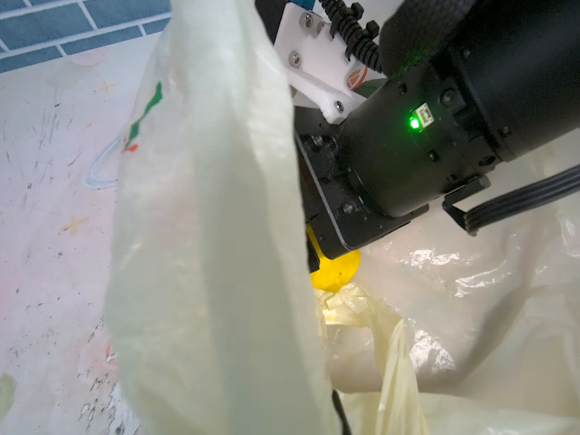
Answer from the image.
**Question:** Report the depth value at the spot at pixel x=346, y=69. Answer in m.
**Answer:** It's roughly 0.159 m from the lens.

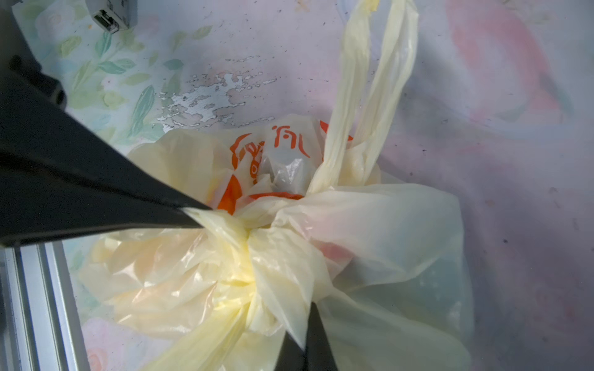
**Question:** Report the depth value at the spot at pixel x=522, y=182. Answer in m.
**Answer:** It's roughly 0.197 m from the lens.

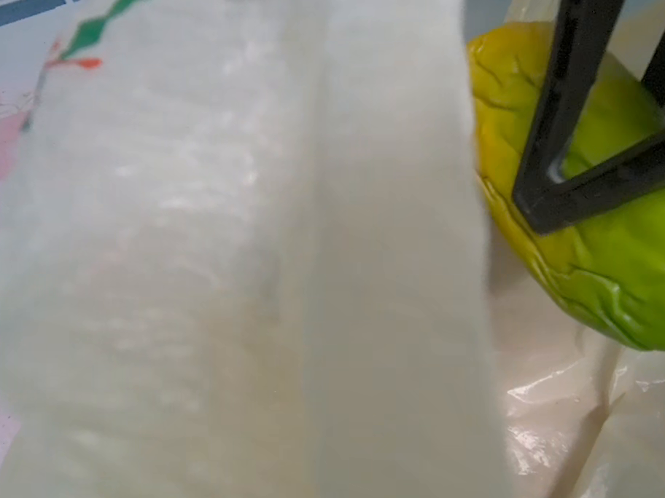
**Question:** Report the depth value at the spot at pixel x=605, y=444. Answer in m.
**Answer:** It's roughly 0.188 m from the lens.

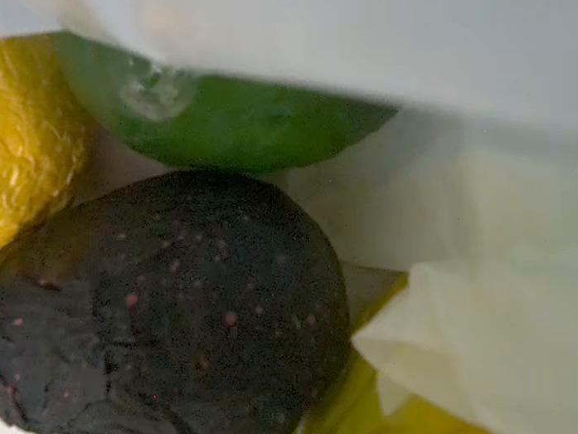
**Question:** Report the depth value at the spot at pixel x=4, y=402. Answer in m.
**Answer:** It's roughly 0.102 m from the lens.

